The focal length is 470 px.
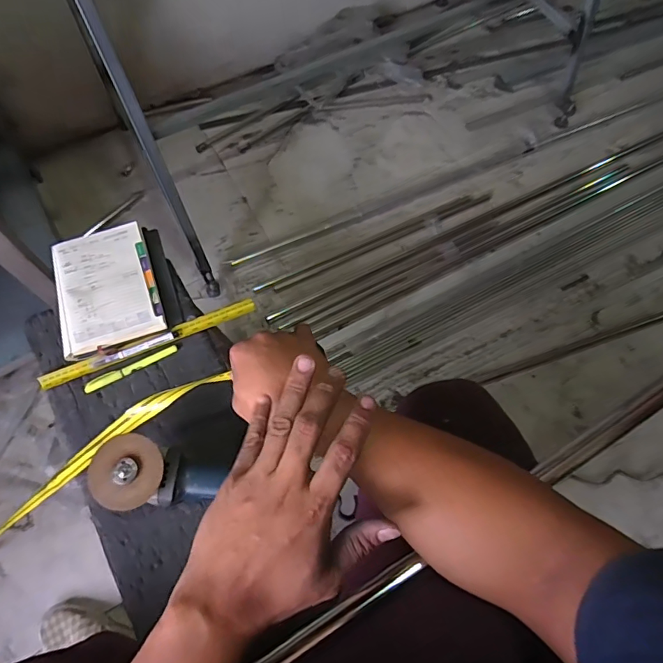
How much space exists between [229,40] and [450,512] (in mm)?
1457

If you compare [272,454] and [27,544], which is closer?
[272,454]

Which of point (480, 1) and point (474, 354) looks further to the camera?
point (480, 1)

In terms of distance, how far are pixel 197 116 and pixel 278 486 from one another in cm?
106.4

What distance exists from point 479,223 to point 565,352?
41.7 centimetres

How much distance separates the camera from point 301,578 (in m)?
0.32

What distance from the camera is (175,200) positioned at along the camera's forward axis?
0.98m

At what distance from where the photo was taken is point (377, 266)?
1268 millimetres

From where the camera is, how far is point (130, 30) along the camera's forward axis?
118.9cm

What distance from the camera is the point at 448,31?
148.9 cm

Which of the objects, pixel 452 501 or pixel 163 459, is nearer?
pixel 452 501

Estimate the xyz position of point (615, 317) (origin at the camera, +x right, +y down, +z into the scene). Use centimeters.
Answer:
(70.6, -3.5, 118.2)

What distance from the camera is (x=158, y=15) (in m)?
1.20

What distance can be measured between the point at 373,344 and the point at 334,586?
82.0cm

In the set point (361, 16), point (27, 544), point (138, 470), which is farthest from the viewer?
point (361, 16)

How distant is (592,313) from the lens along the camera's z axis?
3.936 ft

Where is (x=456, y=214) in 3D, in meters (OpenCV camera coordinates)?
(0.351, -0.329, 1.325)

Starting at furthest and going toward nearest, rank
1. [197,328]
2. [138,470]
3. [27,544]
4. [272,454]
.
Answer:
[27,544] > [197,328] > [138,470] > [272,454]

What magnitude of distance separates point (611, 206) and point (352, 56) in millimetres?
887

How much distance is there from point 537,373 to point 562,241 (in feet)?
1.35

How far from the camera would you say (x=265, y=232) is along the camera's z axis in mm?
1271

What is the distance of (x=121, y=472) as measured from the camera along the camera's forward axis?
0.55 m

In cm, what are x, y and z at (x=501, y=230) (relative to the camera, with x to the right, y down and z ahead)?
(45.9, -27.2, 127.8)
